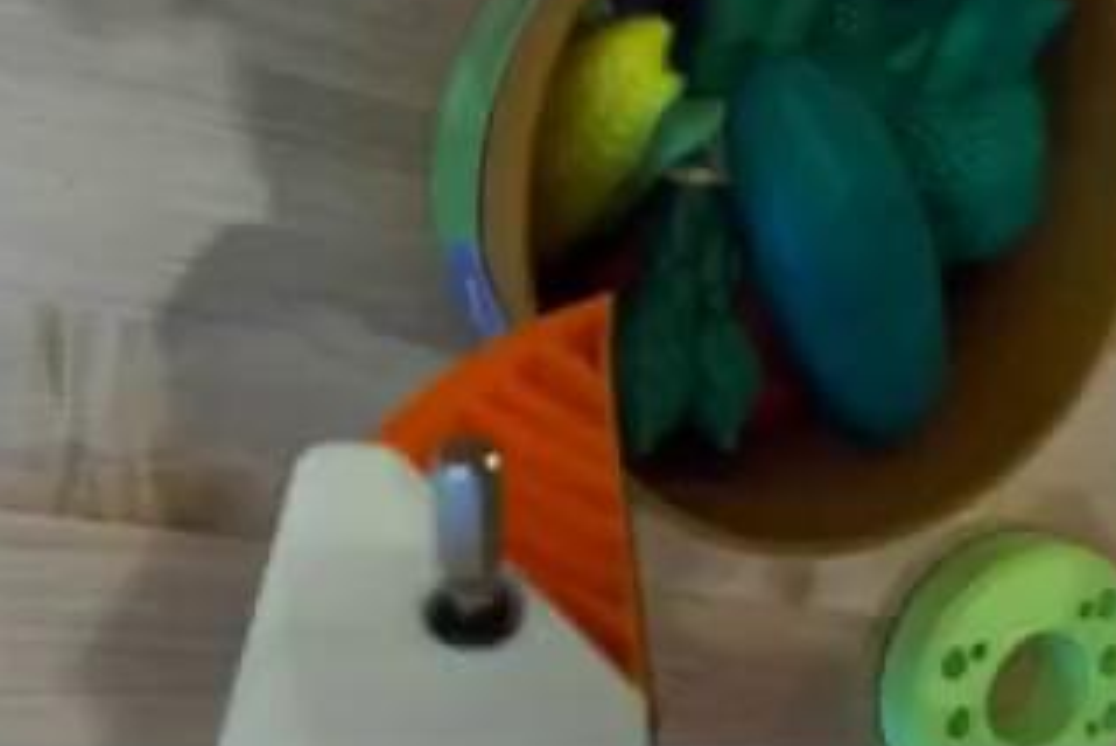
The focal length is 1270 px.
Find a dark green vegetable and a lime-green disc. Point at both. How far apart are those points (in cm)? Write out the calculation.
Dark green vegetable: pixel (834, 239), depth: about 22.7 cm
Lime-green disc: pixel (1019, 653), depth: about 39.4 cm
Offset in the image plane: about 14.8 cm
Depth offset = 39.4 - 22.7 = 16.7 cm
Straight-line distance = sqrt(offset in the image plane^2 + depth offset^2) = sqrt(14.8^2 + 16.7^2) = 22.3 cm
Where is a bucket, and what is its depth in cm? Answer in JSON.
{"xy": [1079, 264], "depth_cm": 26.5}
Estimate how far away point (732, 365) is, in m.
0.249
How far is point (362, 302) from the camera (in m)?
0.298
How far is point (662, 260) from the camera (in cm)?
24.5
